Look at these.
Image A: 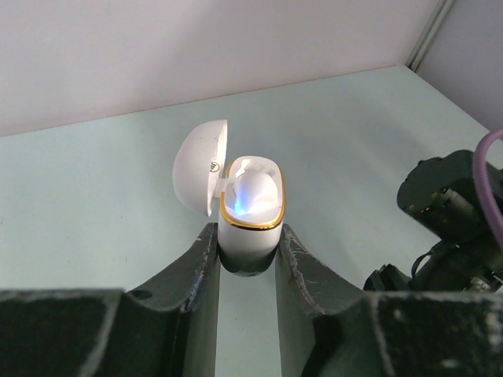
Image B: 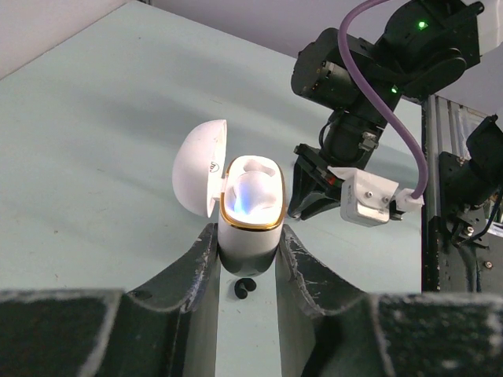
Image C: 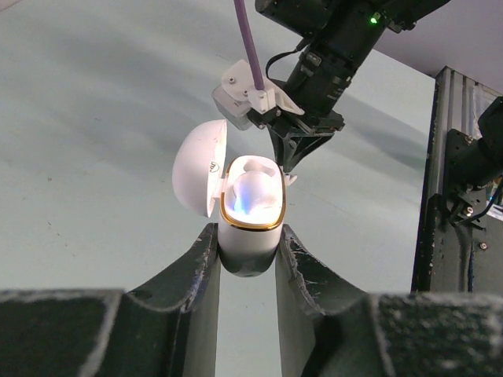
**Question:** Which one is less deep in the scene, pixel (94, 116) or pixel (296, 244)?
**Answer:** pixel (296, 244)

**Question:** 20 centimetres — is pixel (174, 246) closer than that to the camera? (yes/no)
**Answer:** no

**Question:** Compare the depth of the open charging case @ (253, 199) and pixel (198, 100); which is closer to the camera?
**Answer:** the open charging case @ (253, 199)

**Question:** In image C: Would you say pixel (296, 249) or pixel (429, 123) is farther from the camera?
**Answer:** pixel (429, 123)

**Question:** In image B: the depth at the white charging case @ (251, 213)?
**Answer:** ~11.1 centimetres

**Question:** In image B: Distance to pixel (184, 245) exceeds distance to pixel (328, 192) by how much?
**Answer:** ~5.8 centimetres

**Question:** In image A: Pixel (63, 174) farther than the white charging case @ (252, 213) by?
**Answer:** ~40.3 centimetres

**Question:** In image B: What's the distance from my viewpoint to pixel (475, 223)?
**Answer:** ~52.6 centimetres

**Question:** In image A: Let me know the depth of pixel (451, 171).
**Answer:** ~25.7 centimetres

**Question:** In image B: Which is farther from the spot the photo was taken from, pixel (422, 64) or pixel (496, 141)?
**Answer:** pixel (496, 141)

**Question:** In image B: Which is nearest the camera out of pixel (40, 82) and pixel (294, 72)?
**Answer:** pixel (294, 72)

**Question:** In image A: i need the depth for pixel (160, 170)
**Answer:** ~55.0 centimetres

